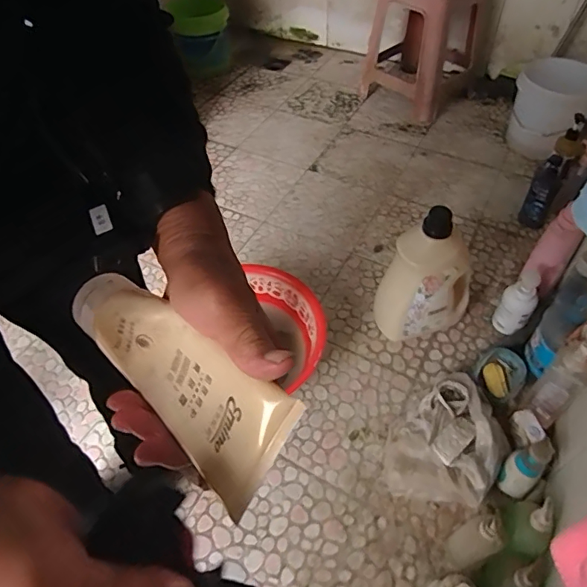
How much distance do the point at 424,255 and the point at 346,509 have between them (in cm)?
53.2

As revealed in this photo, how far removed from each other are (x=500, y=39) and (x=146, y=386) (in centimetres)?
217.9

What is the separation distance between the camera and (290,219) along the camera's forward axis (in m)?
1.556

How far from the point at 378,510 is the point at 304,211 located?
93.7cm

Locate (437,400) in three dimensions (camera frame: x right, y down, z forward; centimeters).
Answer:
(31.0, 22.7, 104.1)

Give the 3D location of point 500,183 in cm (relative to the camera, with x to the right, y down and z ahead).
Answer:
(71.3, -38.2, 160.3)

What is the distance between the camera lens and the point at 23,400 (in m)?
0.589

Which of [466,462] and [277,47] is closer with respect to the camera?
[466,462]

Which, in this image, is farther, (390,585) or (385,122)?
(385,122)

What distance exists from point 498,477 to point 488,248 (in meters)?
0.710

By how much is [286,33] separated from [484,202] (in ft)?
4.825

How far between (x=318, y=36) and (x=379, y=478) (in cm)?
210.1

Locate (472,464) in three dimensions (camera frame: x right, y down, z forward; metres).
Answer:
(0.341, 0.323, 0.929)

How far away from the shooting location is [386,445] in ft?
3.417

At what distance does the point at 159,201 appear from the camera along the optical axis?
0.327 meters

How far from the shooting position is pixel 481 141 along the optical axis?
174.8cm

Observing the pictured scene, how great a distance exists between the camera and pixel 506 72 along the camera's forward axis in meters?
1.919

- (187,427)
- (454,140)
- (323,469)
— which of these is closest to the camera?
(187,427)

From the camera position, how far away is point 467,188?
1572 mm

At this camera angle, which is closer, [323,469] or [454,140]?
[323,469]

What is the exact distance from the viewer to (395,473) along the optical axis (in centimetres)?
97.6

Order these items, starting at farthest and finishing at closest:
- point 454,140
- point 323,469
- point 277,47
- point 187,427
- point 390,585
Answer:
1. point 277,47
2. point 454,140
3. point 323,469
4. point 390,585
5. point 187,427

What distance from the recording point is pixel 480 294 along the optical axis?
1.339 metres
